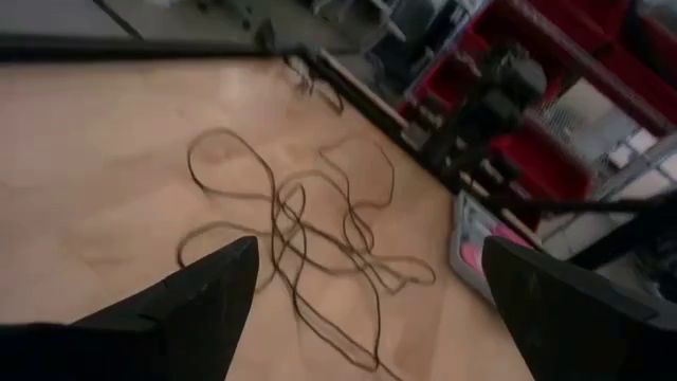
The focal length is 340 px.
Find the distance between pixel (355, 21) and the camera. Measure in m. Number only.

4.604

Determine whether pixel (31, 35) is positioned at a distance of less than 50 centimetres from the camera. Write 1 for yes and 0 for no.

1

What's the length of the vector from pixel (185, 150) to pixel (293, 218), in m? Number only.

0.131

